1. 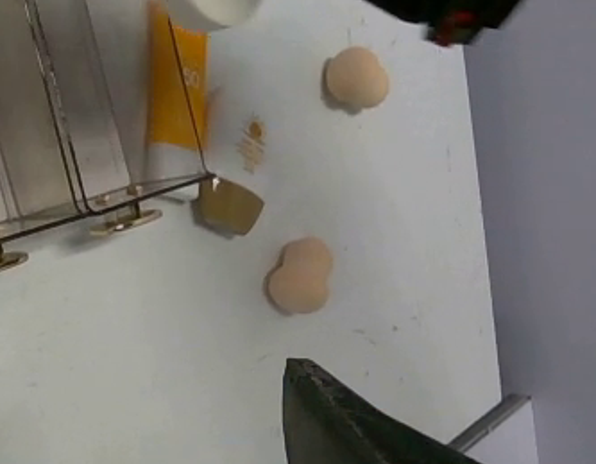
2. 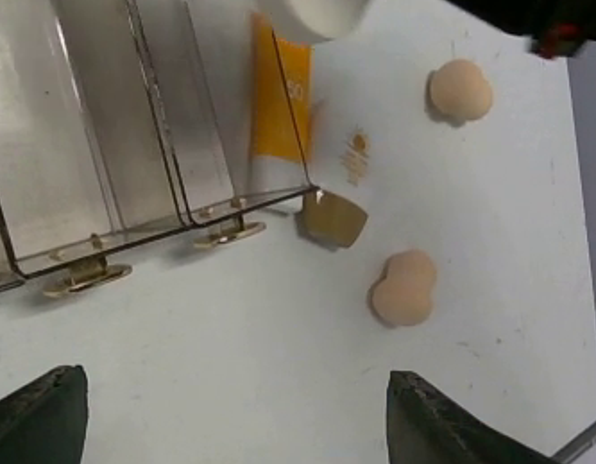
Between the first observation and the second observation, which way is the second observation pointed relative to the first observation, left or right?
Left
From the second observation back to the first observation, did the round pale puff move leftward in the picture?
Yes
